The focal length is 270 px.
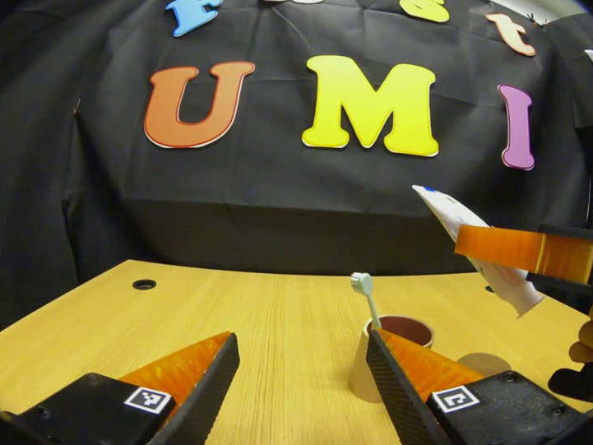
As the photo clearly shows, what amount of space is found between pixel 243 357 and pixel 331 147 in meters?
0.504

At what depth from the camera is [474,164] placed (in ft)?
1.857

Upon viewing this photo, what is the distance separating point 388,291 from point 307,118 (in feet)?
1.567

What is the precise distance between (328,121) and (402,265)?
436 millimetres

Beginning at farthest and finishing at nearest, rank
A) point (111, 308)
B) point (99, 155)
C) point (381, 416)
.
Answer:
point (99, 155)
point (111, 308)
point (381, 416)

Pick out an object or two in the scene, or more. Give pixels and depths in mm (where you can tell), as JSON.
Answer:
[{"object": "toothbrush", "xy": [365, 288], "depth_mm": 202}, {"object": "cup", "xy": [362, 374], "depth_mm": 222}, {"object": "round flat coaster", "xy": [483, 363], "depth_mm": 243}, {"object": "toothpaste", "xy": [509, 285]}]

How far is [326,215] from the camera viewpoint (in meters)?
0.577

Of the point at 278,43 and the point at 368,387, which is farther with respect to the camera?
the point at 278,43

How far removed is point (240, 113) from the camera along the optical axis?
565 mm

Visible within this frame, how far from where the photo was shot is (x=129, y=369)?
0.216 meters

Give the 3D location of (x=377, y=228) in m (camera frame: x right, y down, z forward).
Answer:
(0.185, 0.014, 0.585)

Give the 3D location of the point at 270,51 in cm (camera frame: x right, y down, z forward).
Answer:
(-7.5, -51.8, 56.0)

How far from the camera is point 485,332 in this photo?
1.056 ft

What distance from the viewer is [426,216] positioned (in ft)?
1.903

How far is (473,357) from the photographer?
0.264m

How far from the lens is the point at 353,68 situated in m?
0.561

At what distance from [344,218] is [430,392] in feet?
1.699

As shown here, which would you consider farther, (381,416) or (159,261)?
(159,261)
